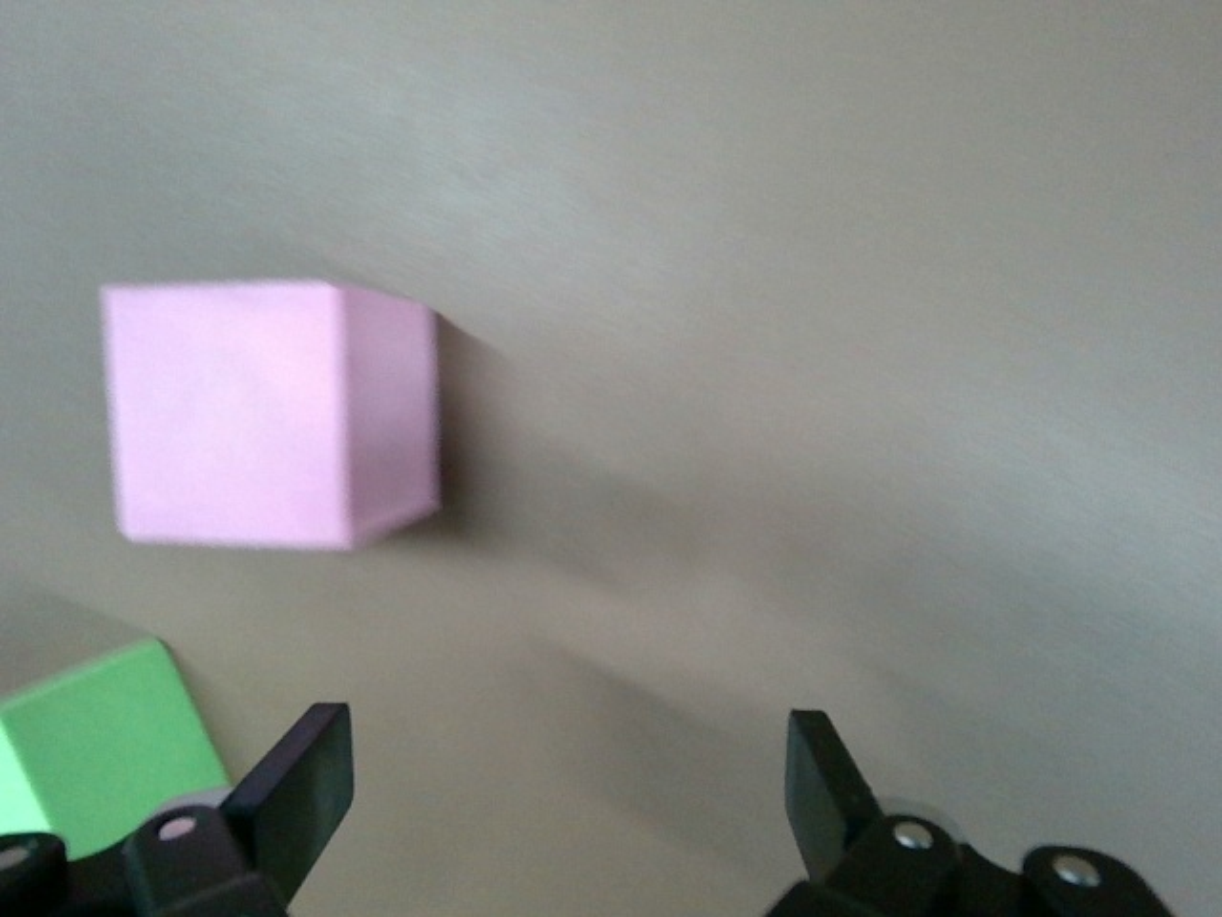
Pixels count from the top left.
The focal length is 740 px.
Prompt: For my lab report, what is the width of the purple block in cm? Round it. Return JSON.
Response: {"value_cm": 8}

